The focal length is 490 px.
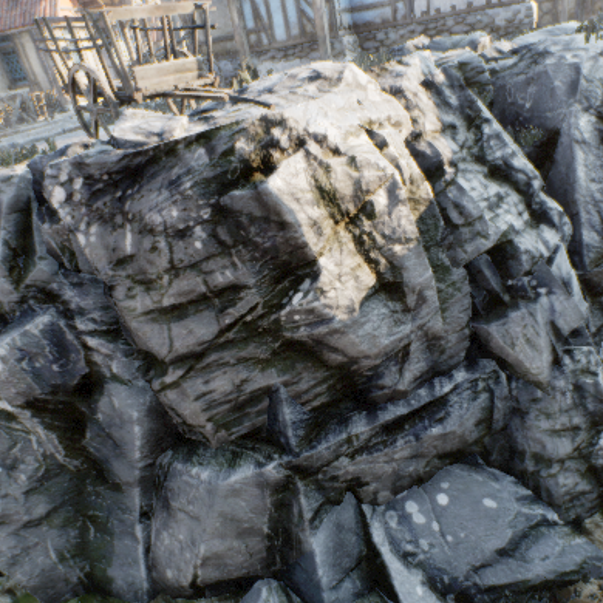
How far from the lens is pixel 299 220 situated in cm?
607

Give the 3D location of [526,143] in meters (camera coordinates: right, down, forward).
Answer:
(4.21, -2.93, 9.20)

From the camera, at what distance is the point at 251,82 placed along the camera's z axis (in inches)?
285

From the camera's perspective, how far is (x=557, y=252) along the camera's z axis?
316 inches

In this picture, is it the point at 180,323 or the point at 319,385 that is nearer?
the point at 180,323

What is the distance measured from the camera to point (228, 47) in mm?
18280

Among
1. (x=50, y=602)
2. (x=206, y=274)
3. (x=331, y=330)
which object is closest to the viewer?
(x=206, y=274)

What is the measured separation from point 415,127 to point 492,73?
13.3ft

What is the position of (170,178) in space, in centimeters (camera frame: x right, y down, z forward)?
(-150, -141, 597)

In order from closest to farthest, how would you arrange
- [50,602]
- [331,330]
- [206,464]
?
1. [331,330]
2. [206,464]
3. [50,602]

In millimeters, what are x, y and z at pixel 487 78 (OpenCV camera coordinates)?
(3681, -4351, 9814)

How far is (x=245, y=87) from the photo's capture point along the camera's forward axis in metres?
7.26

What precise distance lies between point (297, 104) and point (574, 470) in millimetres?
7265

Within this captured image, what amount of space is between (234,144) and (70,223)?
2.30 metres

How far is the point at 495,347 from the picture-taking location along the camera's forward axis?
7.82m

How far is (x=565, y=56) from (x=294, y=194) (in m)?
6.73

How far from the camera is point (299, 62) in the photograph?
609 inches

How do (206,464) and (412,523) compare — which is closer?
(206,464)

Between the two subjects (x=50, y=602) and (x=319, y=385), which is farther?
(x=50, y=602)

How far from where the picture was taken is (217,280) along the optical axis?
6.31m

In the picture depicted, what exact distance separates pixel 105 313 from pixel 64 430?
207 cm

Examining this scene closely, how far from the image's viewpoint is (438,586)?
773 centimetres

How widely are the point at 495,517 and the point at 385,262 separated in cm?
468
